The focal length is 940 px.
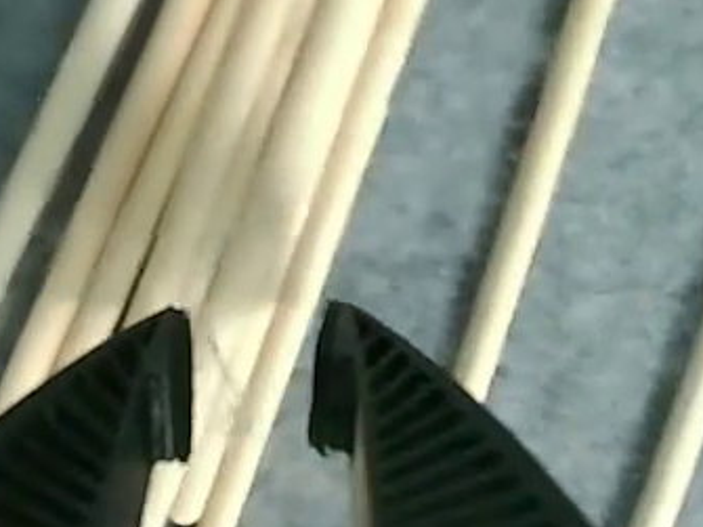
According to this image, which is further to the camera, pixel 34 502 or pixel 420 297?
pixel 420 297

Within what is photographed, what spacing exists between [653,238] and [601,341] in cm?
1.8

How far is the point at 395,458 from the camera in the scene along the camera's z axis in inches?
3.98

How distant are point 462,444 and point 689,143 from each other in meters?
0.07

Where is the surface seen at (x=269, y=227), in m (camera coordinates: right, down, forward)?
(-0.012, -0.005, 0.140)

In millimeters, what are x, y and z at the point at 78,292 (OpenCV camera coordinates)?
(-40, 4, 136)

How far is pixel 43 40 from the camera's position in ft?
0.42

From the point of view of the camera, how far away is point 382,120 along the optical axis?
0.14 meters

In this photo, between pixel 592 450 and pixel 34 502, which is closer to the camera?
pixel 34 502

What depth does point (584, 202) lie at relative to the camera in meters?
0.15

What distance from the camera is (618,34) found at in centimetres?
14.3

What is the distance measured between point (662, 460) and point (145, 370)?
91 mm

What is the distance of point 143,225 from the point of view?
136 mm

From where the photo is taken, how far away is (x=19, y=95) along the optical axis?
128mm

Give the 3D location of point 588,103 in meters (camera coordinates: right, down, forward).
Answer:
(0.036, -0.024, 0.145)

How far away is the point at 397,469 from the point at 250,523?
0.06 metres

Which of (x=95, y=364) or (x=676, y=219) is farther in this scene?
(x=676, y=219)

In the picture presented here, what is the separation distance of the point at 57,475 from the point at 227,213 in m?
0.05

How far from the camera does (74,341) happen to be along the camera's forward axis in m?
0.14

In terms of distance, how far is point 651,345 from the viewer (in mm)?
157

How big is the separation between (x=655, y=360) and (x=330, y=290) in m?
0.05

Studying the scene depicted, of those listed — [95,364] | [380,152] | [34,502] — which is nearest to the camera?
[34,502]

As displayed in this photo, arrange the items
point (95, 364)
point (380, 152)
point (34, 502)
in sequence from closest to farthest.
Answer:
point (34, 502) < point (95, 364) < point (380, 152)
